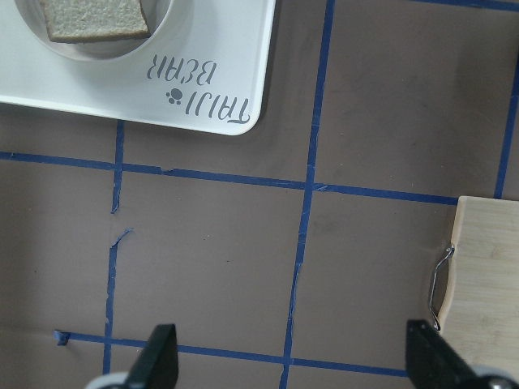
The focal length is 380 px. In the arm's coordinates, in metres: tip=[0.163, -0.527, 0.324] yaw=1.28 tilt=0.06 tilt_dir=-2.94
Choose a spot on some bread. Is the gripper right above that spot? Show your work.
Bread: pixel (75, 20)
Going straight down, the gripper lands at: (278, 223)
Gap right in the image ~ -0.227 m
Gap up in the image ~ 0.244 m
Image right, in the arm's axes = (cos(yaw), sin(yaw)) = (cos(1.28), sin(1.28)) = (0.287, 0.958)
Image up, in the arm's axes = (-sin(yaw), cos(yaw)) = (-0.958, 0.287)
Move = gap right * image right + gap up * image up = -0.227 * (0.287, 0.958) + 0.244 * (-0.958, 0.287) = (-0.299, -0.147) m
Goal = tip + move = (0.163, -0.527) + (-0.299, -0.147) = (-0.136, -0.674) m
Distance to move = sqrt((-0.299)**2 + (-0.147)**2) = 0.333 m
Lined up (within 0.02 m)? 0.333 >= 0.02, so no
